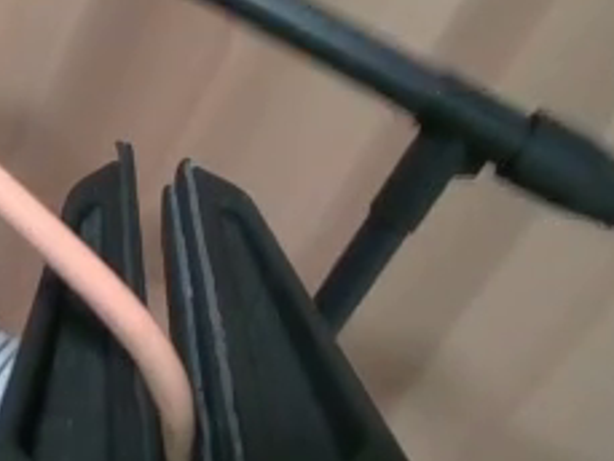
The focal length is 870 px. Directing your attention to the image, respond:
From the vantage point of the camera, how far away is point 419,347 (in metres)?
0.686

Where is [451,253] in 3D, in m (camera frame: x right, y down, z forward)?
(0.095, 0.016, 0.648)

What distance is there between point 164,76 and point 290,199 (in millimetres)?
126

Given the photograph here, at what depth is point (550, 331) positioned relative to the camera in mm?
673

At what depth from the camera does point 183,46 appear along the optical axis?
0.586 metres

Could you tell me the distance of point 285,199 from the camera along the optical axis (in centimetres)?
63.9

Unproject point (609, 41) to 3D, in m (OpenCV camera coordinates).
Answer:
(0.170, -0.110, 0.564)

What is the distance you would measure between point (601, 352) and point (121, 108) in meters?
0.377

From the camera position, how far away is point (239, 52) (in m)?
0.589

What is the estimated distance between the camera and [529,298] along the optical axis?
66.2 centimetres

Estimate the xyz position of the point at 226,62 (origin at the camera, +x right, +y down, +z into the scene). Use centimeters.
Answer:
(-5.5, -11.2, 59.0)

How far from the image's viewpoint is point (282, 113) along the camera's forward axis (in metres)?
0.606

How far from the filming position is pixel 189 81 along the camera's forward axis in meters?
0.597

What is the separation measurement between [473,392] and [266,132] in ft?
0.837

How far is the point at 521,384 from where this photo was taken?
0.695m
